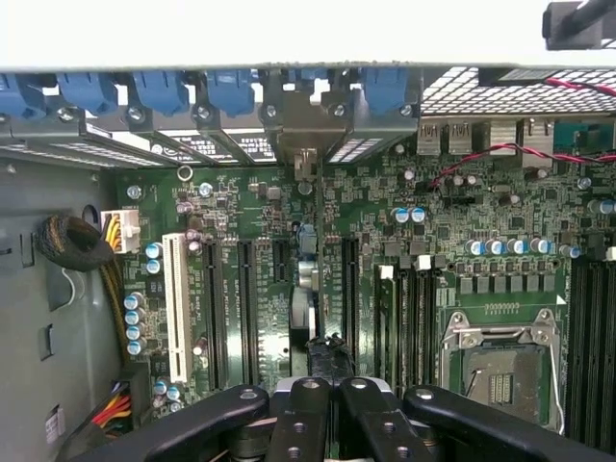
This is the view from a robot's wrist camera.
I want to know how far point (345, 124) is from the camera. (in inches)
Roughly 4.5 inches.
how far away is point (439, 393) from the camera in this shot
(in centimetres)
I'd estimate 9.6 centimetres.
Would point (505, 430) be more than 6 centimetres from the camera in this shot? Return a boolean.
True
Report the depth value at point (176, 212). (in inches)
It's roughly 8.7 inches from the lens.
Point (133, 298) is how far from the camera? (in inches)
Somewhere near 8.6 inches.
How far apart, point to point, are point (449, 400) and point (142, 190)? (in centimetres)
It's about 19.5 centimetres.
